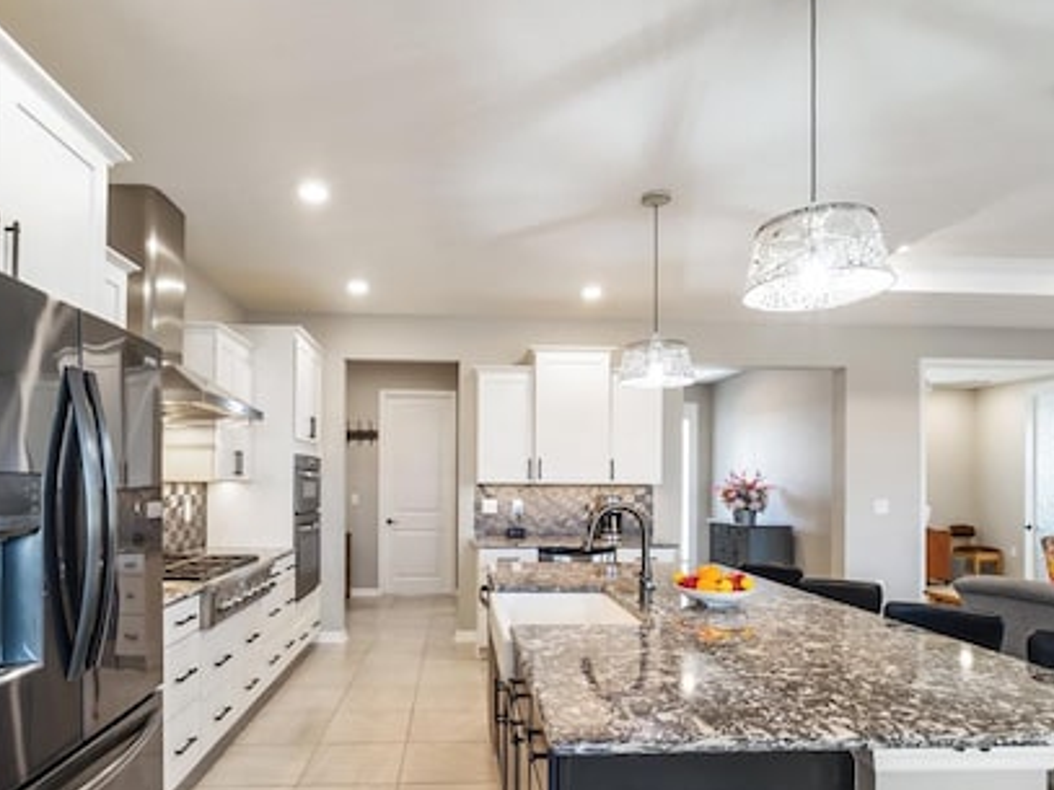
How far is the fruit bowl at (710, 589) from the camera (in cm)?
217.4
